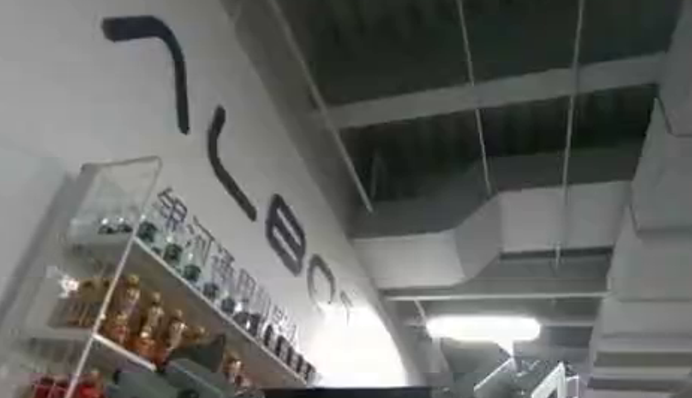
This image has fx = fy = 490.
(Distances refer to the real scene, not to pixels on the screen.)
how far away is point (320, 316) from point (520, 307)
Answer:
approx. 1.13m
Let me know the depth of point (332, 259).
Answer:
approx. 1.45m
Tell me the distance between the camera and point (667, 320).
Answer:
approx. 1.75m
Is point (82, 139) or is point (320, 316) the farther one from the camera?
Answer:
point (320, 316)
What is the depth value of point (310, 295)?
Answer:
approx. 1.25m
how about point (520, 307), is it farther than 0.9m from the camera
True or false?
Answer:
true
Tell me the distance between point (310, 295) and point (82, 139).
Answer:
approx. 0.77m
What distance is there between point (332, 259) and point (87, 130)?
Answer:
approx. 0.93m
